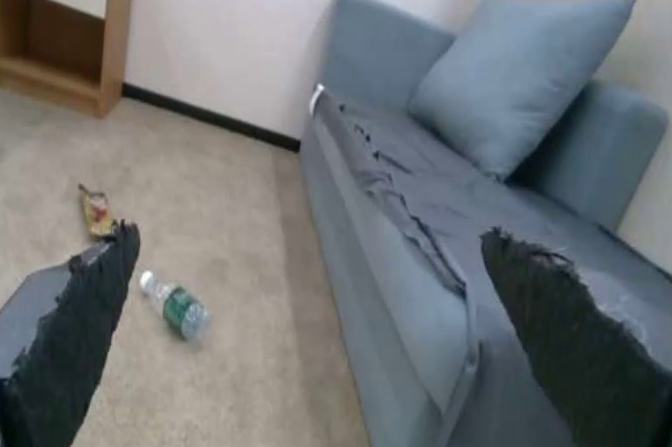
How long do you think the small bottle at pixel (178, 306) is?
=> It's about 16 centimeters long.
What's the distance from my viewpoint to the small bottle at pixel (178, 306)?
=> Maybe 82 centimeters.
